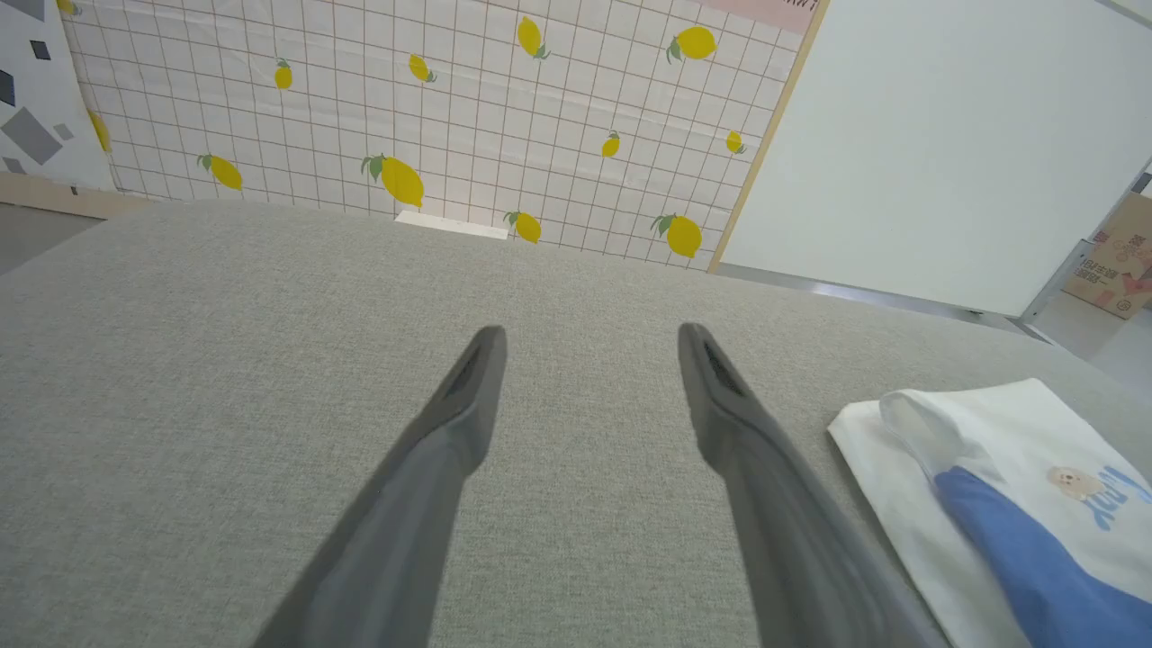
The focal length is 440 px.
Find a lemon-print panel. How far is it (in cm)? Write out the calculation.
Pixel: (450, 118)
Endpoints: (103, 121), (762, 136)
Size in the image = sqrt((762 - 103)**2 + (136 - 121)**2) = 659 px
Real size ~ 124.8 cm
Distance = focal length * real size / size in the image = 440 * 124.8 / 659 = 83.3 cm
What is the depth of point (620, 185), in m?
0.887
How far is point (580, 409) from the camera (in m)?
0.245
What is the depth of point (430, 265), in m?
0.346
